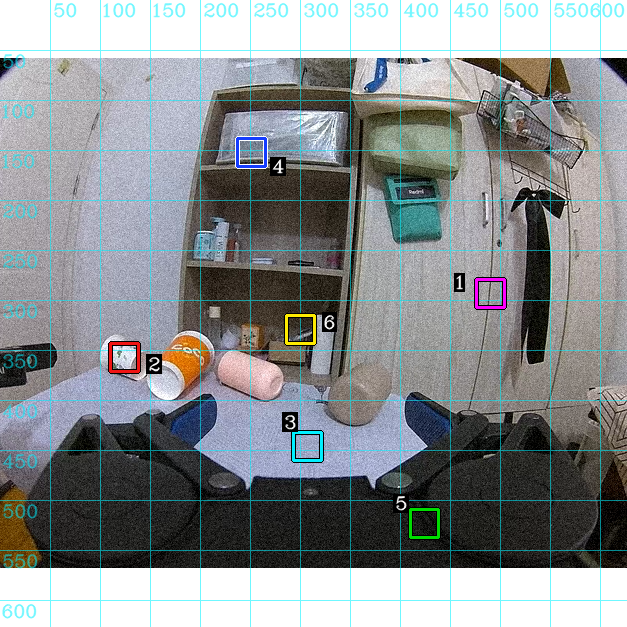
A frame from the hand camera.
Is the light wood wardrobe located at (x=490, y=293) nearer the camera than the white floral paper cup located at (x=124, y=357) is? no
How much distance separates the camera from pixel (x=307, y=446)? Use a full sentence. Pixel (x=307, y=446) has a depth from the camera of 329mm.
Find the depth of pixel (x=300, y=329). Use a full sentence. The camera sees pixel (x=300, y=329) at a depth of 1075mm.
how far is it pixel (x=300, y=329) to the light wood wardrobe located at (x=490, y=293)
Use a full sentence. The distance of pixel (x=300, y=329) from the light wood wardrobe located at (x=490, y=293) is about 664mm.
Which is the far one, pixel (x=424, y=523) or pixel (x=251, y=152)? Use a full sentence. Between pixel (x=424, y=523) and pixel (x=251, y=152), the one lying at greater depth is pixel (x=251, y=152).
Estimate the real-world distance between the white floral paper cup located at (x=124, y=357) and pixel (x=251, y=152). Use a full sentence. Going straight from the white floral paper cup located at (x=124, y=357) to pixel (x=251, y=152) covers 652mm.
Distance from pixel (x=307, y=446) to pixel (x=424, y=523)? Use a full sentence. The straight-line distance between pixel (x=424, y=523) and pixel (x=307, y=446) is 304mm.
